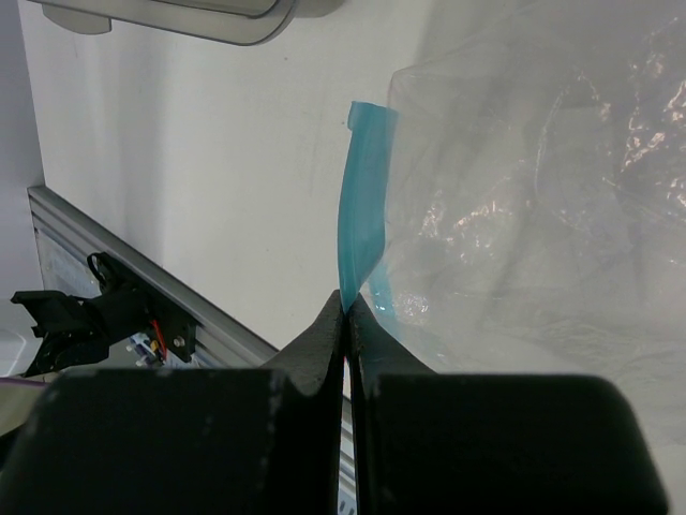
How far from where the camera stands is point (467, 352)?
0.306m

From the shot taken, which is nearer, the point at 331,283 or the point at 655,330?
the point at 655,330

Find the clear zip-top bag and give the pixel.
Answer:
(536, 193)

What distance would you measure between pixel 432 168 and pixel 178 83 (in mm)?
270

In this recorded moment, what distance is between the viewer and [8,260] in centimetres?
68.2

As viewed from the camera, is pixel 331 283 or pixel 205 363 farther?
pixel 205 363

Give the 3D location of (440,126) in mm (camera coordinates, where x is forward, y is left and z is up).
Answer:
(268, -59, 80)

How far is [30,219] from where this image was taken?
685 mm

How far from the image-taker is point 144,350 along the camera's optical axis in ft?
1.899

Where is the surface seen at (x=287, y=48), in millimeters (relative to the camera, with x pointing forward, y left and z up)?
(317, 46, 154)

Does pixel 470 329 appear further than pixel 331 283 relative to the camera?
No

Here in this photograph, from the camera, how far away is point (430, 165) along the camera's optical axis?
0.917 ft

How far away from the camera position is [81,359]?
45.8cm

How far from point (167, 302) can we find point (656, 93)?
1.630ft

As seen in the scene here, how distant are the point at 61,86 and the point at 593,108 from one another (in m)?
0.598

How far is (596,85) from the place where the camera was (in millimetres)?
218

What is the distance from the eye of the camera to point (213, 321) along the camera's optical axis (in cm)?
47.2

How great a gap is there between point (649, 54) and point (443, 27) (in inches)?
4.35
